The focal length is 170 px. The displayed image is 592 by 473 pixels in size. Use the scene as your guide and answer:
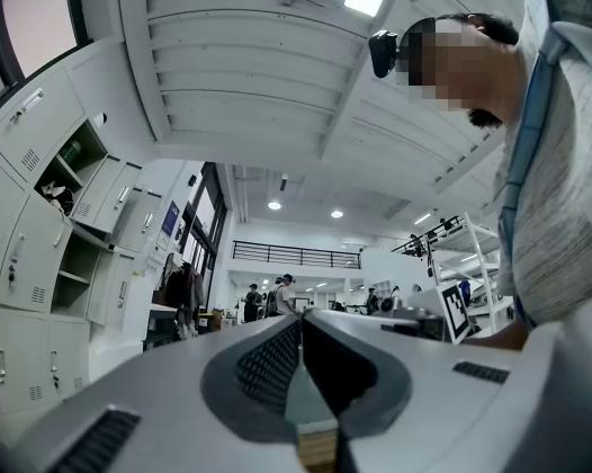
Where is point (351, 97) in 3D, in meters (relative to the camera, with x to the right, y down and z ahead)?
(0.456, -1.152, 1.134)

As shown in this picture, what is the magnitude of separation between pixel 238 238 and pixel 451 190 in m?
5.849

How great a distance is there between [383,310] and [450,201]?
129.61 inches

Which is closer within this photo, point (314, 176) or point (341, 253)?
point (314, 176)

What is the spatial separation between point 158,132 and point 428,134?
301.0cm

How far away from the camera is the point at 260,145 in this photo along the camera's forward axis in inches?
67.35

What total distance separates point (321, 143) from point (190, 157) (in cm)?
149.8

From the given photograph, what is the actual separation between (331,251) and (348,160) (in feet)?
15.025

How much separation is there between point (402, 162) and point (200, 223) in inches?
166.80

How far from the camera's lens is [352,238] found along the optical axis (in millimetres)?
6445

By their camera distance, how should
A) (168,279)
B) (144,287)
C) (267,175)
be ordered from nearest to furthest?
(144,287), (168,279), (267,175)

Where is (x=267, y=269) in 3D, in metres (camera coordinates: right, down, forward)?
(-0.963, 1.116, 5.616)

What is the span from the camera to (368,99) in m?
1.263

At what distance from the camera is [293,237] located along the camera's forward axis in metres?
6.173

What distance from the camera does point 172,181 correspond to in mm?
2045

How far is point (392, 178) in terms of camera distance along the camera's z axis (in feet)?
6.578

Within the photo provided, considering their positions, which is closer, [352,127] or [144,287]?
[144,287]

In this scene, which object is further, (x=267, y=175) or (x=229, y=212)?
(x=229, y=212)

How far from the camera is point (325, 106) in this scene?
1385 millimetres

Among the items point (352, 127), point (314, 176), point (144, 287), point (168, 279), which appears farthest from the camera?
point (168, 279)

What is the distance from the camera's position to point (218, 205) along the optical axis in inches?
210.07

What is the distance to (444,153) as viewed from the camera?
164.3cm

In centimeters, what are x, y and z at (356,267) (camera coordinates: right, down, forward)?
(235.2, 121.9, 639.2)
